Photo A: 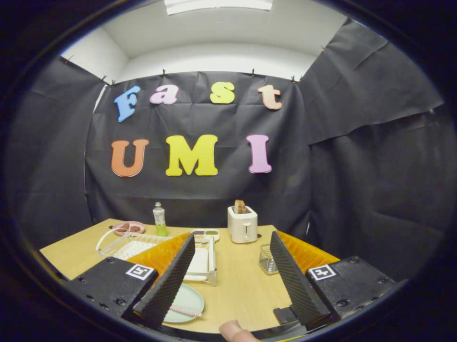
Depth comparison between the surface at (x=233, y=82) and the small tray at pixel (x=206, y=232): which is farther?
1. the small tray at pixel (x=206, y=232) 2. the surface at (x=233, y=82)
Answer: 2. the surface at (x=233, y=82)
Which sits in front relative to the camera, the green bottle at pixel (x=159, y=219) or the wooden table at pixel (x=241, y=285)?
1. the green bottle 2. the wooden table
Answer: 2. the wooden table
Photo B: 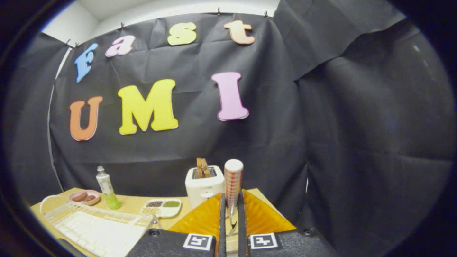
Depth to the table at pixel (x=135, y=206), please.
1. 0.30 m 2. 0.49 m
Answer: 2. 0.49 m
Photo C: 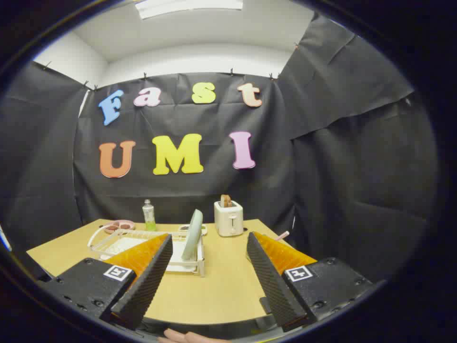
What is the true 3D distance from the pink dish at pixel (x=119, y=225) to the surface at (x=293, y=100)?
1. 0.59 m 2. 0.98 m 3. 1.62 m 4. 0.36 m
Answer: 3. 1.62 m
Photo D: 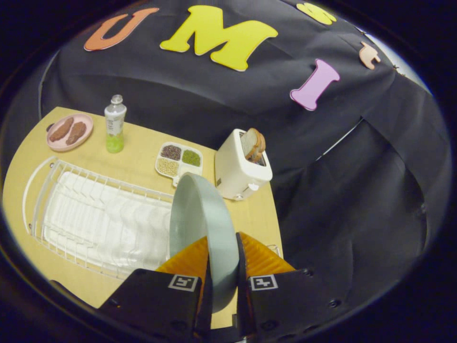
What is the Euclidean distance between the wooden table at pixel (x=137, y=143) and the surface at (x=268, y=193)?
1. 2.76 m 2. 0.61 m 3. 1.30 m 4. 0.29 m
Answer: 2. 0.61 m
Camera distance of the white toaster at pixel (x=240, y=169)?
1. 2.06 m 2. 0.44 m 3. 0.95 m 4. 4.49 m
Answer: 2. 0.44 m
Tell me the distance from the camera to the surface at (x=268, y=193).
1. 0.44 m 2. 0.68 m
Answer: 2. 0.68 m
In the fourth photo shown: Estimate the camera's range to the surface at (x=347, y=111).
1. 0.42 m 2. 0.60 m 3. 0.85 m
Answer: 2. 0.60 m
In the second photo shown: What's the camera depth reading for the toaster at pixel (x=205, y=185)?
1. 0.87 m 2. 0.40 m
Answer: 2. 0.40 m
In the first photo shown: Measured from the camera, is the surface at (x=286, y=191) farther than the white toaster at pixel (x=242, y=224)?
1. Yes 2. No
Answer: 1. Yes
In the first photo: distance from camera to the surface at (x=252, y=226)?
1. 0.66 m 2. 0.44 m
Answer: 1. 0.66 m
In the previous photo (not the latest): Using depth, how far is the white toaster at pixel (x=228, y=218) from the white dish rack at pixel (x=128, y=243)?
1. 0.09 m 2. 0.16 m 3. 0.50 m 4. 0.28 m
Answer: 3. 0.50 m
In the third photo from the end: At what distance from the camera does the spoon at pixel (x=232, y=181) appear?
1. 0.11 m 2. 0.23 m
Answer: 1. 0.11 m
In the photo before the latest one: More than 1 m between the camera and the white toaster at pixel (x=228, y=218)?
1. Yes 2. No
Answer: 2. No
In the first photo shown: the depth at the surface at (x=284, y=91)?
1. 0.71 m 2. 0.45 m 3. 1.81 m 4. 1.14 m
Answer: 4. 1.14 m
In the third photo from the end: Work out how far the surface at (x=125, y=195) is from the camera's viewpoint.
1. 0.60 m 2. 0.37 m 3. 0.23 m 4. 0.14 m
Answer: 1. 0.60 m
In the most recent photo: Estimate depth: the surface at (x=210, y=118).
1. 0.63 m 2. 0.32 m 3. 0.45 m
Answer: 1. 0.63 m
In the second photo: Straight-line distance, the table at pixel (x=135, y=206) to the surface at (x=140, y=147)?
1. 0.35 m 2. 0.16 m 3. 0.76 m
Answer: 1. 0.35 m
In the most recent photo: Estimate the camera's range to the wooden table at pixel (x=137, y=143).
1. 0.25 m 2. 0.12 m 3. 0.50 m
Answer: 3. 0.50 m
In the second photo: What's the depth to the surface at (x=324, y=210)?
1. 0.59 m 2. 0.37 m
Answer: 1. 0.59 m
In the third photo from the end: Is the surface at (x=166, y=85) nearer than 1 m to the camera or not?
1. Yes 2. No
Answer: 1. Yes
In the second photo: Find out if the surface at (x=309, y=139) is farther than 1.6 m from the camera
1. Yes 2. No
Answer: 2. No
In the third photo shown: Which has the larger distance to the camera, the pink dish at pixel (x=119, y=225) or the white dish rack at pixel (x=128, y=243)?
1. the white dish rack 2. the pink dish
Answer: 2. the pink dish
